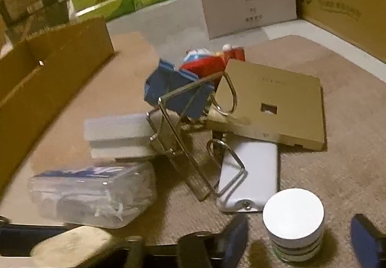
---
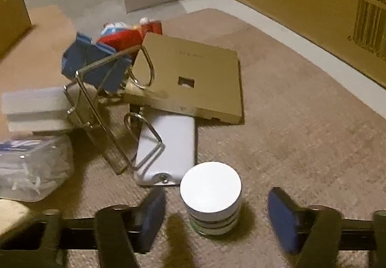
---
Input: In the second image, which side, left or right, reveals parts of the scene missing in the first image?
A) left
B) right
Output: B
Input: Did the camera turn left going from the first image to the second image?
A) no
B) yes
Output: A
